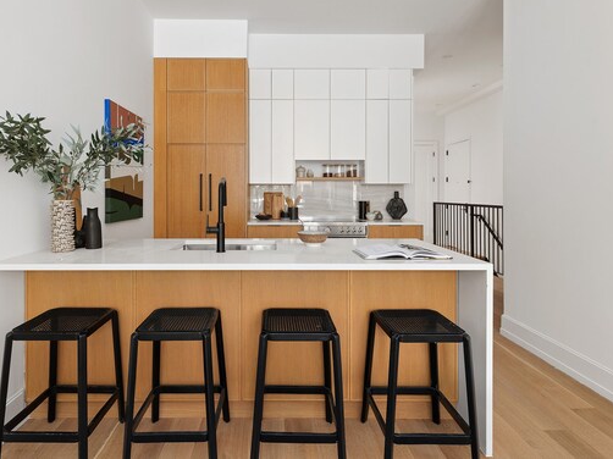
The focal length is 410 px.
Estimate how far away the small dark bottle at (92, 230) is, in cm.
228.1
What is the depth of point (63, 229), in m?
2.123
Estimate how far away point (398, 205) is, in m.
5.062
